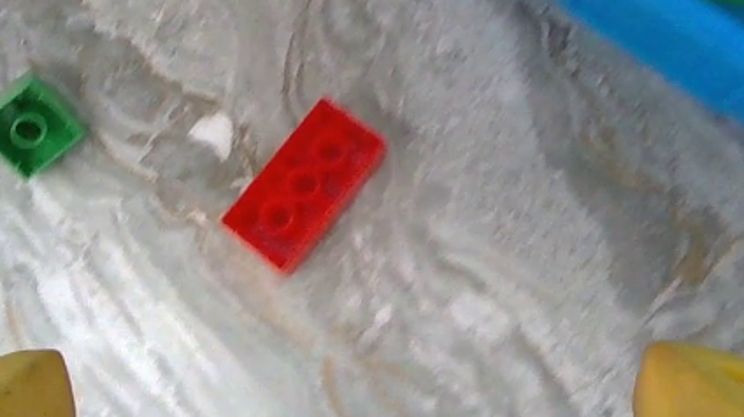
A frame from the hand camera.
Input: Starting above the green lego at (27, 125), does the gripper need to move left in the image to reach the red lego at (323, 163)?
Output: No
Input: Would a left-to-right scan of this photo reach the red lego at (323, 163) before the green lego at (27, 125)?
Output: No
